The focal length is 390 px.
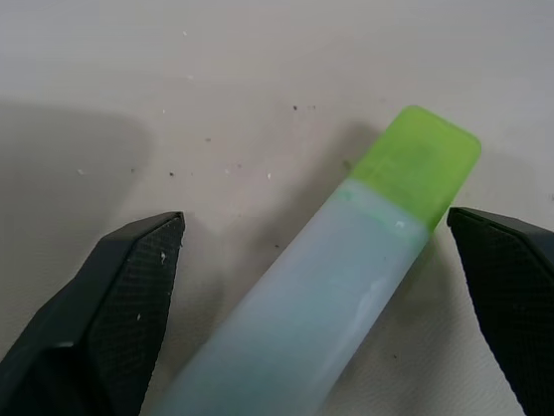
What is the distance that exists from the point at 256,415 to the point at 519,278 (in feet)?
0.18

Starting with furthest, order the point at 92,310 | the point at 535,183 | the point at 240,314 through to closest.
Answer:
the point at 535,183 > the point at 240,314 > the point at 92,310

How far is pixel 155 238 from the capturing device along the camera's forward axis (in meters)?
0.08

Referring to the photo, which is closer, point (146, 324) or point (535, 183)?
point (146, 324)

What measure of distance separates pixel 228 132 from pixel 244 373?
7.5cm

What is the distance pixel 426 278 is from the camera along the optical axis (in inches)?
4.01

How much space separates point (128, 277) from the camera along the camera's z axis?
69 millimetres

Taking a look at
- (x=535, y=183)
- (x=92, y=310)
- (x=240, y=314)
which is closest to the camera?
(x=92, y=310)

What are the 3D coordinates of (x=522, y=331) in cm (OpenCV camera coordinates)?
(4.5, 2.3, 7.1)

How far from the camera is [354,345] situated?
0.08 metres

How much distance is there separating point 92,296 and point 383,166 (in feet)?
0.23

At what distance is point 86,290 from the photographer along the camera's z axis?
63 millimetres

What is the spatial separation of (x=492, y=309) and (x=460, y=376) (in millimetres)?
19

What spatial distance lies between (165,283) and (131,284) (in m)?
0.01

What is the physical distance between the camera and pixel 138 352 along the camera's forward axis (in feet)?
0.24

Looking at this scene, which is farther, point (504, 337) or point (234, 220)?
point (234, 220)

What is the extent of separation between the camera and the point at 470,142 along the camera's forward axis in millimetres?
103

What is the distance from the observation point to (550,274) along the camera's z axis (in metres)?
0.06

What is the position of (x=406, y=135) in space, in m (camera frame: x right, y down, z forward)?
(0.034, -0.019, 0.102)

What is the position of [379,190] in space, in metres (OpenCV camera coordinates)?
(0.025, -0.004, 0.094)

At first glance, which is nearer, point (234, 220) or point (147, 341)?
point (147, 341)

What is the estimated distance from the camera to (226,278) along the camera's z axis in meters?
0.10

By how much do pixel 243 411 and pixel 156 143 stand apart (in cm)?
8.2
